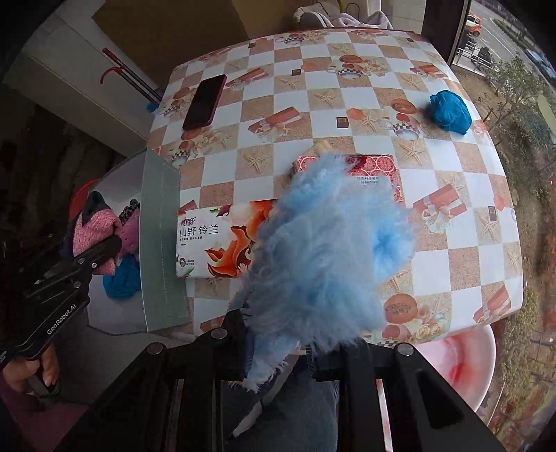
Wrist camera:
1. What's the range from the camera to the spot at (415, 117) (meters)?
About 0.287 m.
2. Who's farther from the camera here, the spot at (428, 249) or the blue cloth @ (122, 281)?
That's the blue cloth @ (122, 281).
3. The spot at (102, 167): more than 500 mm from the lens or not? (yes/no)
yes
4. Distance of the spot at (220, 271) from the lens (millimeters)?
Estimated at 249 mm.
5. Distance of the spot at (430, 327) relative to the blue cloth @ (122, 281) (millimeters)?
Looks like 527 mm.
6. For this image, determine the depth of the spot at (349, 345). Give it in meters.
The spot at (349, 345) sits about 0.072 m away.
